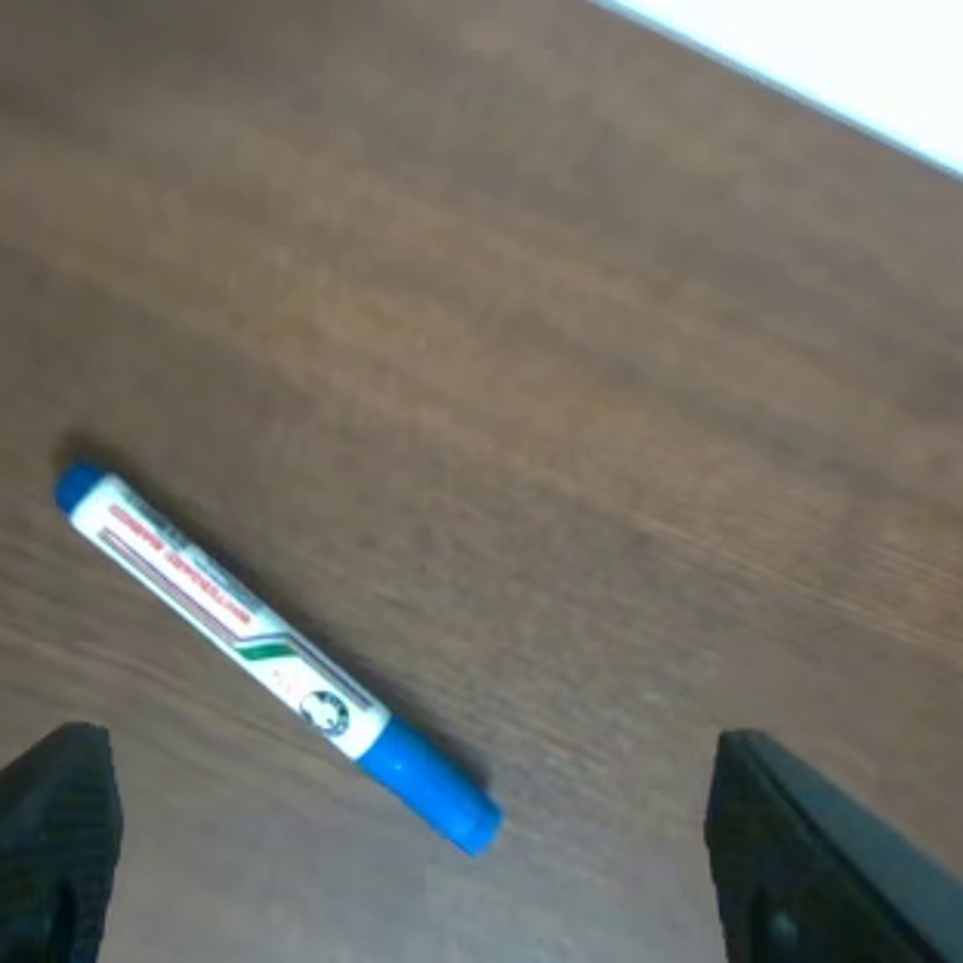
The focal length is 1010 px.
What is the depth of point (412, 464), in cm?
27.6
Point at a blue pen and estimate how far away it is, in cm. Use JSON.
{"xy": [106, 510], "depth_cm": 24.8}
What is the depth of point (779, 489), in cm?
29.1
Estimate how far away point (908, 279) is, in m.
0.309
